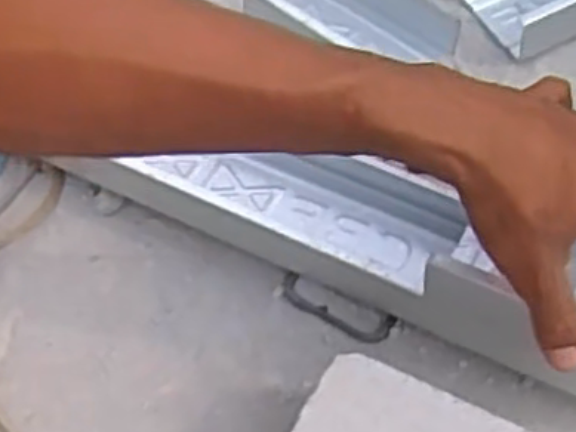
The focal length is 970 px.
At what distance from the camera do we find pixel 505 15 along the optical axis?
700 millimetres

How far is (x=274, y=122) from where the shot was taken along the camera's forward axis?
368mm

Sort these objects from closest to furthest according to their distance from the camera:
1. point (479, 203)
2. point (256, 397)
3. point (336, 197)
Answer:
1. point (479, 203)
2. point (256, 397)
3. point (336, 197)

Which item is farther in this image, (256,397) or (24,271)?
(24,271)

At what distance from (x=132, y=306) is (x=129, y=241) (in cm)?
4.5

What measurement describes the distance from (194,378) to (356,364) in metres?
0.123

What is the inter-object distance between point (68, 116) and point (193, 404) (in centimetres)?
24.9

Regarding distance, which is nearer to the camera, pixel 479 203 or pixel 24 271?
pixel 479 203

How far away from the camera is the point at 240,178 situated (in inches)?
24.40

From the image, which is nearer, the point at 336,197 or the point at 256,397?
the point at 256,397

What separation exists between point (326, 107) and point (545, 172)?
3.85 inches

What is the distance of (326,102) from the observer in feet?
1.191

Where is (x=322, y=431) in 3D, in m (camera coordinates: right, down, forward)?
(0.016, 0.101, 0.454)

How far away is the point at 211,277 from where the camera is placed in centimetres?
59.6

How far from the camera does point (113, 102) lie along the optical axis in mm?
349

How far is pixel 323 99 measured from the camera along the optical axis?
1.188ft

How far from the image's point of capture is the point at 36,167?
2.135 ft

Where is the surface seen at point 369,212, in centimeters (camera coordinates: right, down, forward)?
(5.0, -0.2, 59.5)

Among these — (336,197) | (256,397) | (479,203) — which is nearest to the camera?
(479,203)

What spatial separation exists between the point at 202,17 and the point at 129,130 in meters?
0.049

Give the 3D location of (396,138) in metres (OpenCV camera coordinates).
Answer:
(0.042, -0.030, 0.372)

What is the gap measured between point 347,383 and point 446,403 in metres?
0.048

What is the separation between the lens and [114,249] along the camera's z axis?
2.016 ft
